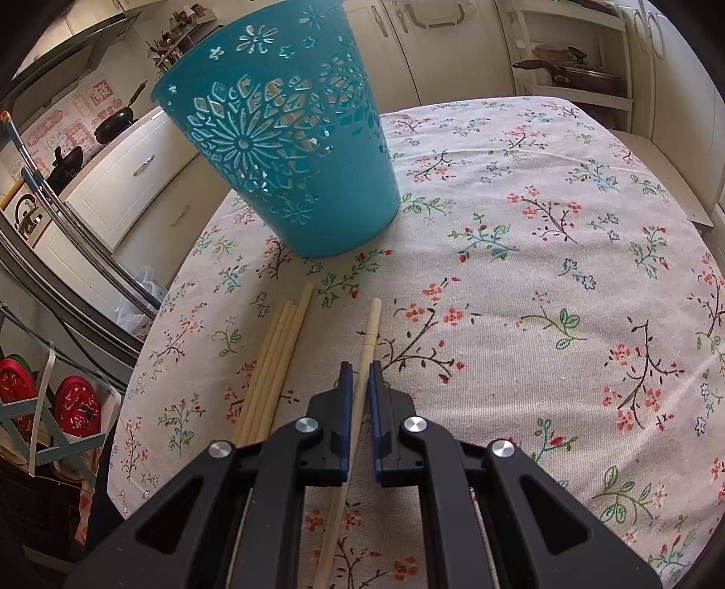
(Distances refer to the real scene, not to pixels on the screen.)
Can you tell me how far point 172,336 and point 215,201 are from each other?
4.563 ft

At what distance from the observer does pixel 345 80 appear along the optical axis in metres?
0.11

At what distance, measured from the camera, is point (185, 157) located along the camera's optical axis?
3.413ft

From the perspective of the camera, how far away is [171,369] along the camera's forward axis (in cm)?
18.5

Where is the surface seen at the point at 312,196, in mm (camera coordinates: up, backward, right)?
(60, -148, -28)

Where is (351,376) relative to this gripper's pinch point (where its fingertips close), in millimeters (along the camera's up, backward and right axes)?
(7, 18, -6)

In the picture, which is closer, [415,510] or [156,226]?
[415,510]

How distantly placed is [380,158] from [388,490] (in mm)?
177

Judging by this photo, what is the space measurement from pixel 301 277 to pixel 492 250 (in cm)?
12.5

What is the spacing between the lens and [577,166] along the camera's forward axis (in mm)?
156

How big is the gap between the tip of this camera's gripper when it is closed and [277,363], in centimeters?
5.4

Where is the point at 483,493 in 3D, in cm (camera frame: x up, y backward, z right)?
(-5.4, -6.0, 3.4)

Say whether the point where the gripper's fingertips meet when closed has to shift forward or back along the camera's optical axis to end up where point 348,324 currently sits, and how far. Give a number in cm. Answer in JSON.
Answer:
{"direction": "forward", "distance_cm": 2.3}

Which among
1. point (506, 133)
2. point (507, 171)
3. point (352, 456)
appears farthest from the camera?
point (506, 133)

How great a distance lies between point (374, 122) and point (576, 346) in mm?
161

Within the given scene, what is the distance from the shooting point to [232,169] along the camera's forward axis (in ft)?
0.42

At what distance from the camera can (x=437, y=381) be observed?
11.6 cm

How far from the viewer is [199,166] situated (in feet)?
3.76

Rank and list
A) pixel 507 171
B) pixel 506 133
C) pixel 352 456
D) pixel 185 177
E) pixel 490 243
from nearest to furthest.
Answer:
pixel 352 456 < pixel 490 243 < pixel 507 171 < pixel 506 133 < pixel 185 177

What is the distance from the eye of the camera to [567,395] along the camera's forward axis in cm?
8.7

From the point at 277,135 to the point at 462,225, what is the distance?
12.0 centimetres

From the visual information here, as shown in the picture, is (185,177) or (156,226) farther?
(185,177)

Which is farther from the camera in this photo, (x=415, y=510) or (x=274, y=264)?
(x=274, y=264)

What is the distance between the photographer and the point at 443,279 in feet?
0.48

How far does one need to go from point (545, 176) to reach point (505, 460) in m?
0.20

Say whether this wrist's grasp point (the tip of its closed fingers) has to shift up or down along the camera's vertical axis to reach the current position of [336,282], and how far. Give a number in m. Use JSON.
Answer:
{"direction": "up", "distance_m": 0.050}

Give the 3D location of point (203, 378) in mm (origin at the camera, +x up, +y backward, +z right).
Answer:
(-52, -167, -111)
